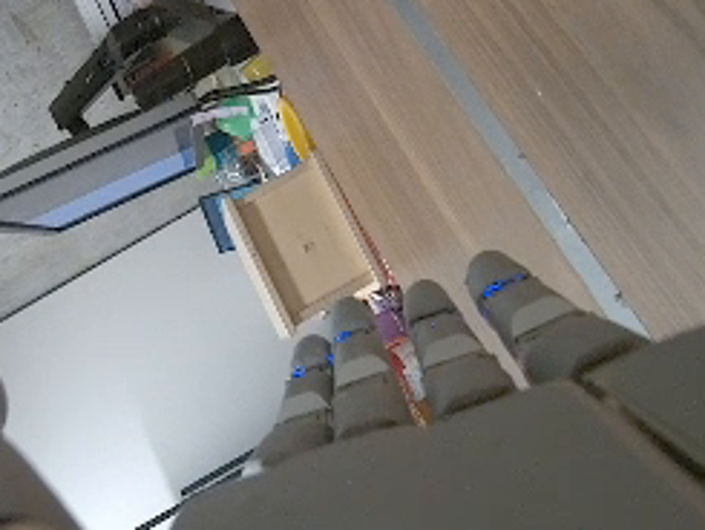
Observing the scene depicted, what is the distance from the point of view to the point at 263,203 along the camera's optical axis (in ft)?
2.141

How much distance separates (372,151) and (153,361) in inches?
79.85

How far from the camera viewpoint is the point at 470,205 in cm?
36.6

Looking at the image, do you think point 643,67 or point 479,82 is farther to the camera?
point 479,82

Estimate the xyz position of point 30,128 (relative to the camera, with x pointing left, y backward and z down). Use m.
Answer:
(0.796, -1.444, -0.315)

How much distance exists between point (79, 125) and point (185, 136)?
0.638ft

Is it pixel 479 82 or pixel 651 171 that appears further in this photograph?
pixel 479 82

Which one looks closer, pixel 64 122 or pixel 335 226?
pixel 335 226

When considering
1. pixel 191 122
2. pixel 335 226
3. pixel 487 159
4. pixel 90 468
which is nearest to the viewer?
pixel 487 159

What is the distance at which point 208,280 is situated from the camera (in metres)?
2.407

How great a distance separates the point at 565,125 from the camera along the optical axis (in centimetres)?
26.3

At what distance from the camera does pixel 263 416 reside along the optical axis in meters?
2.293

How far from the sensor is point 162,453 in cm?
221.0

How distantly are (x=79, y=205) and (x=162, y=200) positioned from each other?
1.180m

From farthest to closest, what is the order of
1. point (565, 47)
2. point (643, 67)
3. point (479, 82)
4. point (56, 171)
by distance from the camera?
point (56, 171)
point (479, 82)
point (565, 47)
point (643, 67)

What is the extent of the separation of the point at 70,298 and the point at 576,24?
7.878 ft

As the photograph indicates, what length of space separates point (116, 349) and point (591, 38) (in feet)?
7.568

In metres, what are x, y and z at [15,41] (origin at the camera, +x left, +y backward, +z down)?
(0.690, -1.193, -0.426)

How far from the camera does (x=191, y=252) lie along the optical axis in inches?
95.61

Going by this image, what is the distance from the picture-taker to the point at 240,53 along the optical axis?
0.698m

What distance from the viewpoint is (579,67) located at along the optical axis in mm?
241

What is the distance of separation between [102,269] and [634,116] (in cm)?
238.8

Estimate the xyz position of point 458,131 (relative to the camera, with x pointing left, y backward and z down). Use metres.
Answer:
(-0.048, -0.339, -0.061)
